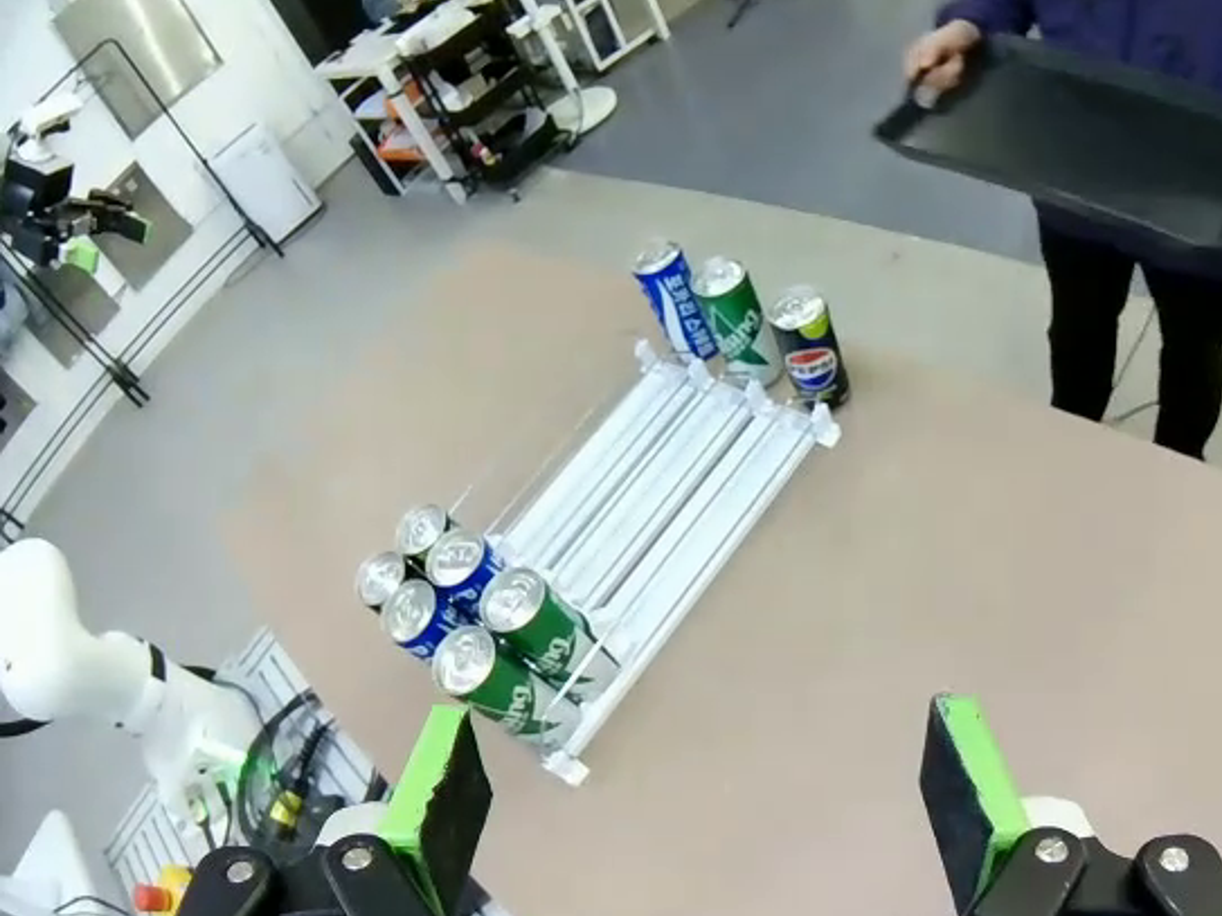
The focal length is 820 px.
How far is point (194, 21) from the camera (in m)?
2.921
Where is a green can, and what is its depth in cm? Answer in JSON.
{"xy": [523, 611], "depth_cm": 54.9}
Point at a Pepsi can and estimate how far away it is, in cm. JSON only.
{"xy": [802, 327], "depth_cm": 66.9}
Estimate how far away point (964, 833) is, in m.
0.109
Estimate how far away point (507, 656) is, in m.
0.553
